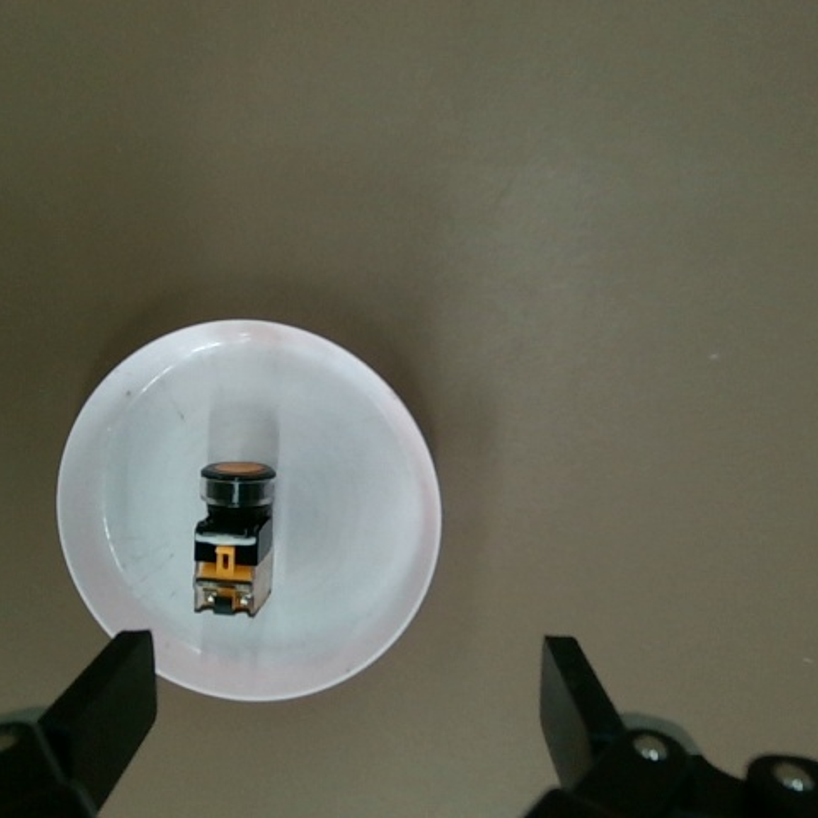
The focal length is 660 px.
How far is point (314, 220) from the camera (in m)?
0.313
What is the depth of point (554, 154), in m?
0.303
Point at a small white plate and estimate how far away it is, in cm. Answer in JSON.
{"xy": [220, 391], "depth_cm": 32.1}
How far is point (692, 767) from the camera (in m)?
0.101
